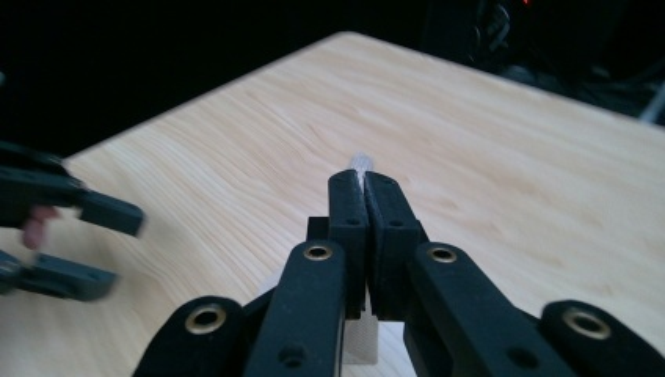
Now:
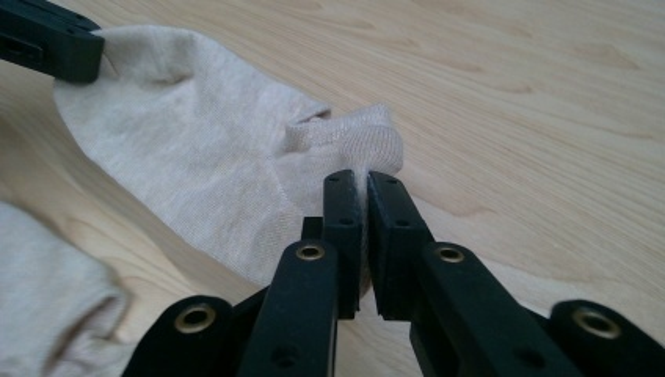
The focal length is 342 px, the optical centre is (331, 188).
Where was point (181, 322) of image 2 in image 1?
on the gripper
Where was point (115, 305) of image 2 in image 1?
out of view
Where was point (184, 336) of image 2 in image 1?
on the gripper
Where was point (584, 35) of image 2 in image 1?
[651, 227]
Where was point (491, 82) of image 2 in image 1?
[570, 278]
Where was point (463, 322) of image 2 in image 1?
on the gripper
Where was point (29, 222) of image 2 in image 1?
out of view
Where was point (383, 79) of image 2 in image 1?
hidden
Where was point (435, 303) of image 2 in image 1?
on the gripper
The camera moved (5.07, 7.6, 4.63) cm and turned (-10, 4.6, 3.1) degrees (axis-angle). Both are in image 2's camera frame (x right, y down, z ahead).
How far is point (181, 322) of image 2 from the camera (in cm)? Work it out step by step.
Match in image 1: it moves with the camera, so can't triangulate
Estimated depth ≈ 5.7 cm
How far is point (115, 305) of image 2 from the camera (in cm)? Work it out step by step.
Match in image 1: out of view, so can't triangulate
Estimated depth ≈ 13.3 cm
